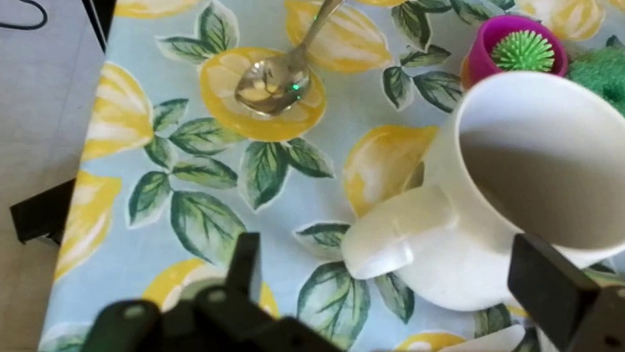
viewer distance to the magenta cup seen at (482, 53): 0.30 m
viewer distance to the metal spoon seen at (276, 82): 0.28 m
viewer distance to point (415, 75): 0.32 m
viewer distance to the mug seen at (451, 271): 0.21 m
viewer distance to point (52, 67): 1.13 m
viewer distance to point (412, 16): 0.35 m
